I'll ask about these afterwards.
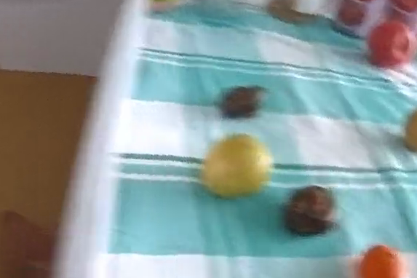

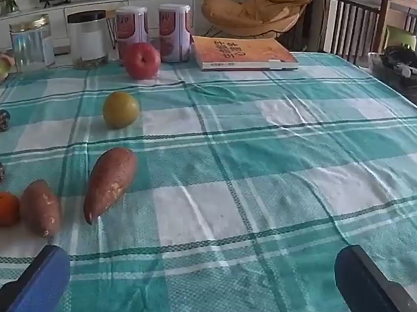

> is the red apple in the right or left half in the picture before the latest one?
Right.
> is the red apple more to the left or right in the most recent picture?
Left.
